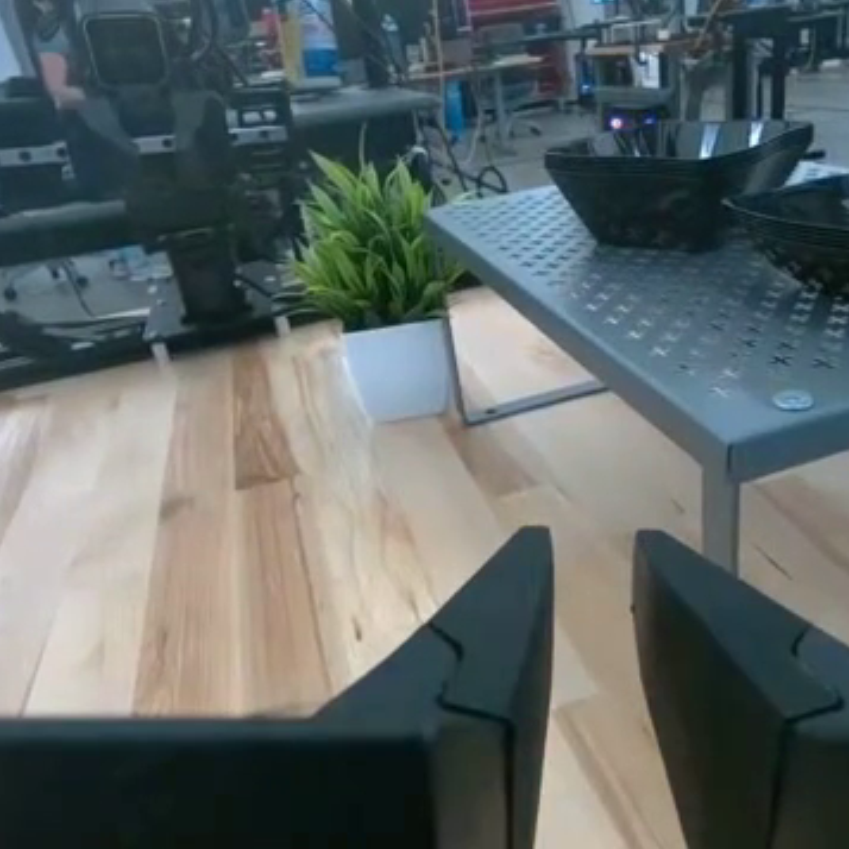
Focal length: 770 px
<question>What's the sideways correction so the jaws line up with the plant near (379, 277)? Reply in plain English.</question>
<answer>For the fingers to line up with the plant near (379, 277), the hand should shift 96 mm to the left.</answer>
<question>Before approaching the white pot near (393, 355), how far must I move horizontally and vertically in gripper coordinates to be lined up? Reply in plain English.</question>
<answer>In the gripper's own frame, pointing the fingers straight at the white pot near (393, 355) calls for a shift of 89 mm to the left and 72 mm down.</answer>
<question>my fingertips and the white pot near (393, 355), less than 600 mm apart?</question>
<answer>yes</answer>
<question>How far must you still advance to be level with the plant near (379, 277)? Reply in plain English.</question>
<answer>Along the tool axis, the plant near (379, 277) sits beyond the tool tip by 381 mm.</answer>
